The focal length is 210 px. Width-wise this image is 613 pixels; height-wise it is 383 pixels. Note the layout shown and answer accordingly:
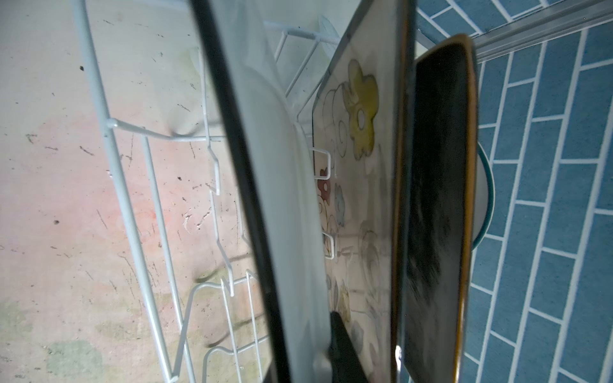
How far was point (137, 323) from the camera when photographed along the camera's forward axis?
0.218 meters

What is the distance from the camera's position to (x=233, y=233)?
0.256 metres

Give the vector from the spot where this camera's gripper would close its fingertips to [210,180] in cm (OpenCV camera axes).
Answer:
(-11.0, -7.0, 14.2)

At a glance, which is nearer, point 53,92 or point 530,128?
point 53,92

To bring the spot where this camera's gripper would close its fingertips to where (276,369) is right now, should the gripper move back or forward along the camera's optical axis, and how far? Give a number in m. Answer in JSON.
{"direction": "back", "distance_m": 0.040}

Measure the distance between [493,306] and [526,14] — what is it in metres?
0.452

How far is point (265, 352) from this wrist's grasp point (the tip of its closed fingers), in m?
0.258

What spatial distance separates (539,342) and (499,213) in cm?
19.1

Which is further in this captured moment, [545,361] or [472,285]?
[472,285]

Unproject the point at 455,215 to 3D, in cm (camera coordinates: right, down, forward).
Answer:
(7.1, 0.7, 10.7)

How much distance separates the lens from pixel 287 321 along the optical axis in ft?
0.175

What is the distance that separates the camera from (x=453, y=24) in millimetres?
378

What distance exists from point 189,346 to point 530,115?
590 mm

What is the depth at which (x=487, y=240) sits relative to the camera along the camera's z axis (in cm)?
39.6

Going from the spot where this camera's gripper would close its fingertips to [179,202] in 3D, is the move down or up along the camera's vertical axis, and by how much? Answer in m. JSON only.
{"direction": "up", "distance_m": 0.048}

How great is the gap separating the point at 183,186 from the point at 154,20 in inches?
5.56

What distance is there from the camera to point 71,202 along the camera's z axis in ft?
0.598

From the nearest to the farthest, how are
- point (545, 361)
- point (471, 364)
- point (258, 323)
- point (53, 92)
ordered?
point (53, 92), point (258, 323), point (545, 361), point (471, 364)

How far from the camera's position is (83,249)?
190 mm

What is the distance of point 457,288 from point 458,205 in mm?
40

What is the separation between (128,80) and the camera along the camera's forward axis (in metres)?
0.190

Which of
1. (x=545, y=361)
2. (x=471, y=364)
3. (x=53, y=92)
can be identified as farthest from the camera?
(x=471, y=364)

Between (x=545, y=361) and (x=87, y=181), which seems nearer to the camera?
(x=87, y=181)

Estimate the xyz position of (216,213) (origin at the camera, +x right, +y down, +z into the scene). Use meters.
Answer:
(-0.107, 0.014, 0.244)

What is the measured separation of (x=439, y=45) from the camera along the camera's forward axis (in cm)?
10.8

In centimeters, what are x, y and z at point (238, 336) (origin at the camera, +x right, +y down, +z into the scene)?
(-9.4, 16.3, 27.6)

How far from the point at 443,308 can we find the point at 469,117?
9.5 centimetres
